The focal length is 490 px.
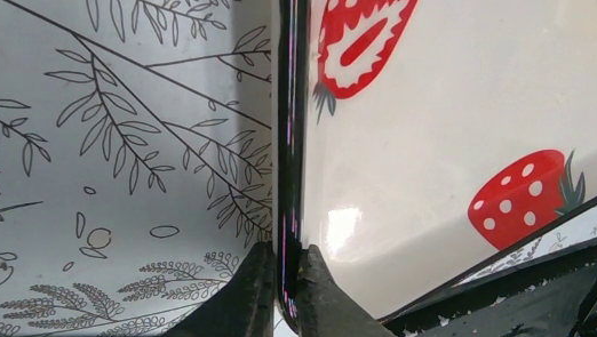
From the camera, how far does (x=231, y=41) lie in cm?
11.2

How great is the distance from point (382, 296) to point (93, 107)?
14.2 cm

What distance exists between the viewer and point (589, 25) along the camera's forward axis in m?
0.190

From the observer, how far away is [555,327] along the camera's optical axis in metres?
0.374

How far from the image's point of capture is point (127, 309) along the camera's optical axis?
0.435 feet

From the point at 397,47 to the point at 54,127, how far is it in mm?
91

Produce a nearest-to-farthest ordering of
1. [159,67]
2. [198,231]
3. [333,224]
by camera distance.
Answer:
[159,67], [198,231], [333,224]

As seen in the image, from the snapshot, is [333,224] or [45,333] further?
[333,224]

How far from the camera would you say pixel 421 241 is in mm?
199

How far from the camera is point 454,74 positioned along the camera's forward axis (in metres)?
0.160

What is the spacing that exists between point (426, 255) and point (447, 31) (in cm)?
9.7

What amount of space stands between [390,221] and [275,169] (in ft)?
0.206

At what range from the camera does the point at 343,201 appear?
0.159m

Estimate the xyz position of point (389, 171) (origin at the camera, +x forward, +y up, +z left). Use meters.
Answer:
(0.165, -0.001, -0.030)

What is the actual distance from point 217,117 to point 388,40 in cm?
5.2

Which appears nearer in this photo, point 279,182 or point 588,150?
point 279,182

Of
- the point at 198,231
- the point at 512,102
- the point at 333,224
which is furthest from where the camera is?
the point at 512,102

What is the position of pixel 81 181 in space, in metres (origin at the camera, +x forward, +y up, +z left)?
(0.108, -0.003, 0.048)

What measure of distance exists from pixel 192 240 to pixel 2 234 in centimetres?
4.6

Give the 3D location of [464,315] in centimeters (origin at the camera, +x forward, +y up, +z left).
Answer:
(26.6, -8.1, -9.1)

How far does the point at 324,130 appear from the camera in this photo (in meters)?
0.139

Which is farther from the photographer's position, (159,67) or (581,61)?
(581,61)

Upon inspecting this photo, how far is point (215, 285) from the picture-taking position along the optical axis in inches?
5.81
